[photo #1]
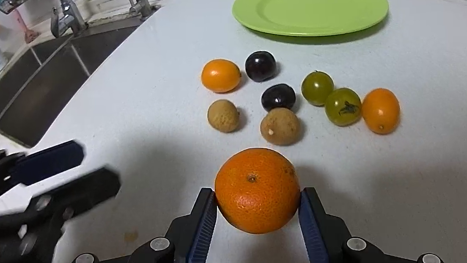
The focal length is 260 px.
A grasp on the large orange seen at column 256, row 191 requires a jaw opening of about 37mm.
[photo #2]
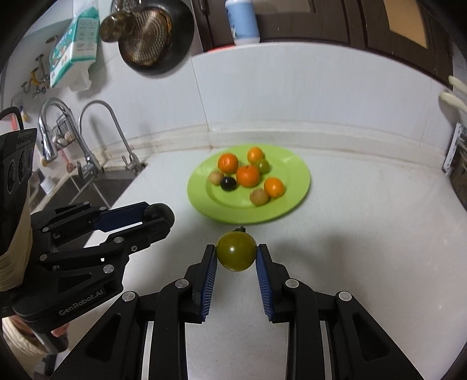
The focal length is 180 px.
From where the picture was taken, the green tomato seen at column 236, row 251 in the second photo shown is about 102mm away.
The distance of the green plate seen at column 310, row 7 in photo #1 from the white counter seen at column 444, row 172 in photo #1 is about 280mm.
